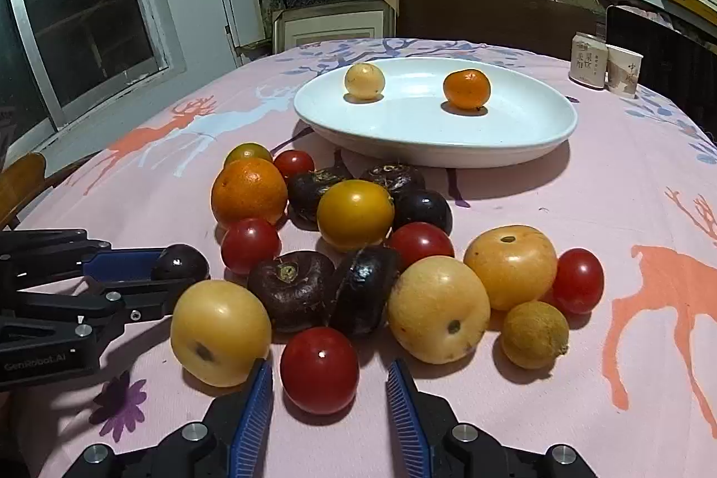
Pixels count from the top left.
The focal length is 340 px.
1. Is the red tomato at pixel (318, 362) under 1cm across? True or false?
false
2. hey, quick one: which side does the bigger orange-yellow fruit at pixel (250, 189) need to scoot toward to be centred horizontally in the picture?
right
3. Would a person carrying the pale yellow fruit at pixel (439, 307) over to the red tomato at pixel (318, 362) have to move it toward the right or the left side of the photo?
left
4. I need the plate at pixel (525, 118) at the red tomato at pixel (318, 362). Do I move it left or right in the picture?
left
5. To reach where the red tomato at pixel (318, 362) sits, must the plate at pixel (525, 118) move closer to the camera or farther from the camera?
closer
